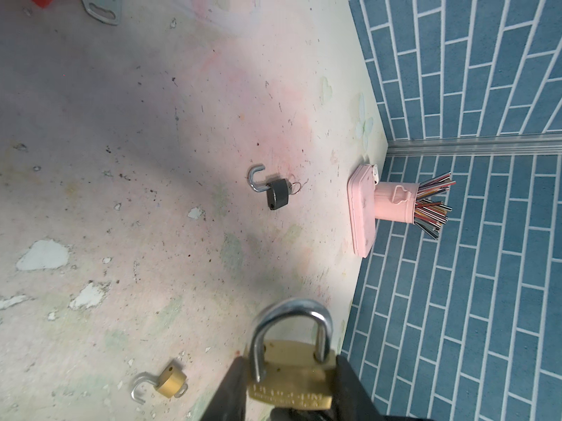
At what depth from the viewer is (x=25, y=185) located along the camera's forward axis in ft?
0.447

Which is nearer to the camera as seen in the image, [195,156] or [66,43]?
[66,43]

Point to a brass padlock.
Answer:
(292, 360)

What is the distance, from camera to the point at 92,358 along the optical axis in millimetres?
164

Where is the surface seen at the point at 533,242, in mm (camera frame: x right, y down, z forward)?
(573, 67, 515)

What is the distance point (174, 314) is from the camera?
211 mm

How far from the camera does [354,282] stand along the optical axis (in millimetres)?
619

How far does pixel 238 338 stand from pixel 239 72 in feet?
0.903

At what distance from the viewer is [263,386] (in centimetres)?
8.3

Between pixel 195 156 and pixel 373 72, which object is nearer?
pixel 195 156

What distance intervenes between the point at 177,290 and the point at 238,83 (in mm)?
196

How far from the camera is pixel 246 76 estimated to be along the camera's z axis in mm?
257

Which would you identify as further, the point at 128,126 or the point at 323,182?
the point at 323,182

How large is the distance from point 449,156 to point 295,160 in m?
0.577

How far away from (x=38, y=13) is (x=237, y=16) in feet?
0.507

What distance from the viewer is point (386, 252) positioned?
67.9cm

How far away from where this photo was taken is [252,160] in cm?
27.2

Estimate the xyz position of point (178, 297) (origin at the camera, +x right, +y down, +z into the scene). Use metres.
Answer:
(-0.093, 0.075, 0.213)
